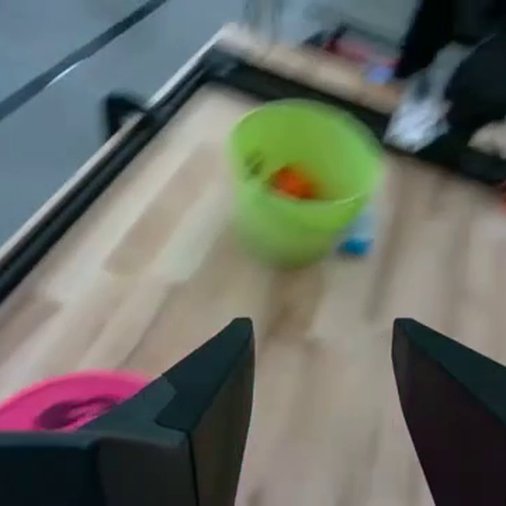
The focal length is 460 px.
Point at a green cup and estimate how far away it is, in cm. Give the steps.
Pixel: (300, 132)
Edge pixels: (305, 101), (305, 263)
Span in the image = 263 - 101 = 162 px
Physical span ~ 17.1 cm
Depth = focal length * physical span / span in the image = 460 * 17.1 / 162 = 48.6 cm
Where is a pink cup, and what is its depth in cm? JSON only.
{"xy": [59, 402], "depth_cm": 28.4}
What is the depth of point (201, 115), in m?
0.620
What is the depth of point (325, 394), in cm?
41.6
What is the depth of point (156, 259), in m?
0.470
